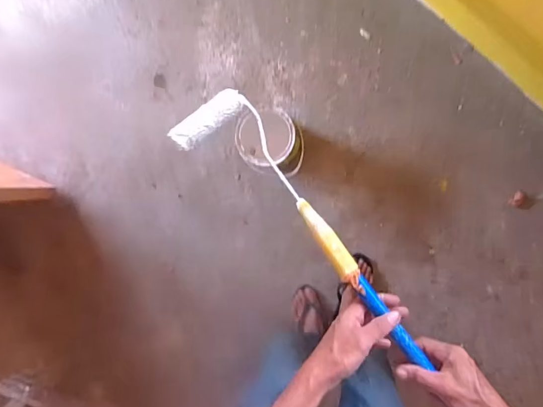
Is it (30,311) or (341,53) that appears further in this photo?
(30,311)

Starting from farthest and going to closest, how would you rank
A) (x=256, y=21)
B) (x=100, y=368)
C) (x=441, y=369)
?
(x=100, y=368) > (x=256, y=21) > (x=441, y=369)

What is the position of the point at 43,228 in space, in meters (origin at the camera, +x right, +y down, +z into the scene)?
(-0.771, 0.086, 1.382)

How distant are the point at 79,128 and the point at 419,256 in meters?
1.215

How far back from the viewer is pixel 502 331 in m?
1.171

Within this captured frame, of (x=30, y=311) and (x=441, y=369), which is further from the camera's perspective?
(x=30, y=311)

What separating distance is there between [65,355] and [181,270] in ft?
1.600

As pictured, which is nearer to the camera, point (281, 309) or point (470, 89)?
point (470, 89)

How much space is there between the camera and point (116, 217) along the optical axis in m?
1.359

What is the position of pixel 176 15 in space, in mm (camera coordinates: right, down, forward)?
(-301, -602, 1266)

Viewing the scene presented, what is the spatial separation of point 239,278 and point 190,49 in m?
0.761

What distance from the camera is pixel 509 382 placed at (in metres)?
1.198

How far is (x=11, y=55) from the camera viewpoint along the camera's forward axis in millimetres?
1433

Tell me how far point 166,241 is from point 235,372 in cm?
48.9

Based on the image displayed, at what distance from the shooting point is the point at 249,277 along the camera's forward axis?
4.291ft

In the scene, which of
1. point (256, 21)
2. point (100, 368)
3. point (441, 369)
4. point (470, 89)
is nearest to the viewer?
point (441, 369)

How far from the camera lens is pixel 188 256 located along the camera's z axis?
1.341 meters

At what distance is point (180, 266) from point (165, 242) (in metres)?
0.097

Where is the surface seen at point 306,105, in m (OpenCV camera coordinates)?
(0.114, -0.313, 1.238)

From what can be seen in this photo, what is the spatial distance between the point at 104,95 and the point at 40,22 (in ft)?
1.146

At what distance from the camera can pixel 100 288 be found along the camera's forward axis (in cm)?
138.4

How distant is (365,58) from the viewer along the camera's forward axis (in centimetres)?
118.4

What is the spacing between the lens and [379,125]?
3.911ft
